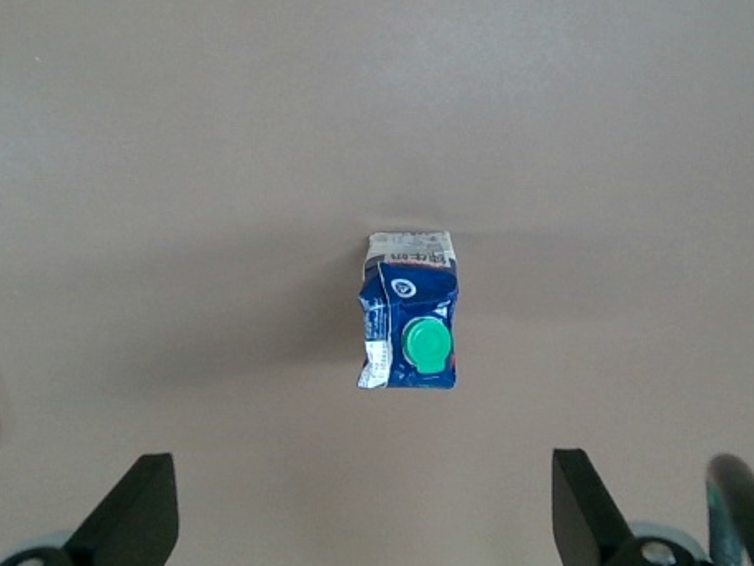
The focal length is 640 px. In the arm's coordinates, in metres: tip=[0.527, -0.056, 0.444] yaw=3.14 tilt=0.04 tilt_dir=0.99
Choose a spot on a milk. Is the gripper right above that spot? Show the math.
Milk: pixel (411, 330)
Spot straight below the gripper: (401, 220)
Offset right in the picture ≈ 0.010 m
Offset up in the picture ≈ -0.044 m
Picture right, in the arm's axes = (cos(yaw), sin(yaw)) = (cos(3.14), sin(3.14)) = (-1.000, 0.002)
Picture up, in the arm's axes = (-sin(yaw), cos(yaw)) = (-0.002, -1.000)
Move = offset right * picture right + offset up * picture up = 0.010 * (-1.000, 0.002) + (-0.044) * (-0.002, -1.000) = (-0.010, 0.044) m
New position = tip + move = (0.527, -0.056) + (-0.010, 0.044) = (0.517, -0.012) m
Length of the move = sqrt((-0.010)^2 + 0.044^2) = 0.045 m
Lined up (within 0.02 m)? 0.045 >= 0.02, so no
